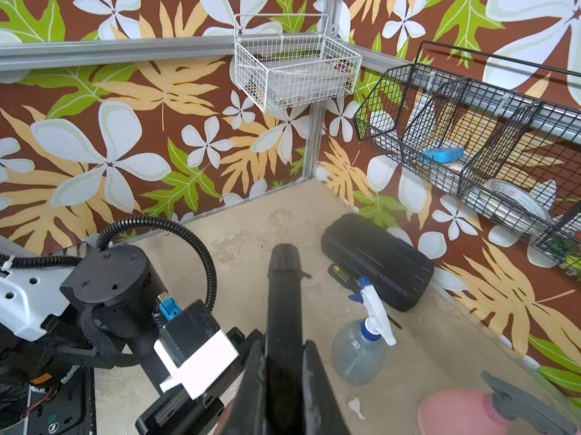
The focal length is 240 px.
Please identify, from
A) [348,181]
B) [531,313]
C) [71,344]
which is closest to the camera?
[71,344]

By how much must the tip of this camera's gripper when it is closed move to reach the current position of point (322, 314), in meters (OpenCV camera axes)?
(0.073, 0.148, 0.447)

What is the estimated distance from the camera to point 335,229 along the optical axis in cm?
62.9

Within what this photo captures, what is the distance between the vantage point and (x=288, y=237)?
0.689 metres

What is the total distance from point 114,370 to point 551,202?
799mm

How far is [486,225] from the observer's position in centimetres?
51.0

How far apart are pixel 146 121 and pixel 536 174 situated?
0.757 meters

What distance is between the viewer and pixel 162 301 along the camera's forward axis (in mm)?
172

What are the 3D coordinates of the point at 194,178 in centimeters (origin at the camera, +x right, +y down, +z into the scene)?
(-27.9, -10.5, 69.9)

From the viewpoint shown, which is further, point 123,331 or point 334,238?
point 334,238

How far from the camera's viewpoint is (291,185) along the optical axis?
939mm

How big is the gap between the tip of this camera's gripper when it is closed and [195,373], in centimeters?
8.4

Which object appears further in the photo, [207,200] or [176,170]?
[207,200]

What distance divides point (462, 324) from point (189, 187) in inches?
29.65

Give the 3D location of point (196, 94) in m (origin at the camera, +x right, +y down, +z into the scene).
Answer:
(-0.226, -0.273, 0.574)

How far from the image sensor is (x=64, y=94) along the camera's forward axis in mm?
439

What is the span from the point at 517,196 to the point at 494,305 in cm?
27.3

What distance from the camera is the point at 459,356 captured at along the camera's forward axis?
504mm

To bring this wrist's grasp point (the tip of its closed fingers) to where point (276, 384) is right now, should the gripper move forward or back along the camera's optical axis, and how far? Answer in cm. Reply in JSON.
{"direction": "back", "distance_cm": 1.8}

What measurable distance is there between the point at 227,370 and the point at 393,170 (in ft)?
2.037

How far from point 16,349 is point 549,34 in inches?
32.84

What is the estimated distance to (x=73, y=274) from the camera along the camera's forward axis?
194 mm

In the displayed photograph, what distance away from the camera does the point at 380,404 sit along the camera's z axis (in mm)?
434

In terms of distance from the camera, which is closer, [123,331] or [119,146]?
[123,331]

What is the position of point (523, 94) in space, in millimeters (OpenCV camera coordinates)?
(346, -171, 378)

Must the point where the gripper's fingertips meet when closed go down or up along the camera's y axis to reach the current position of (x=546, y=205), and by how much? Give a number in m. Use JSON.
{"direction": "up", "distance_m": 0.068}

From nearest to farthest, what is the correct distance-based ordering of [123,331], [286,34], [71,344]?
[123,331], [71,344], [286,34]
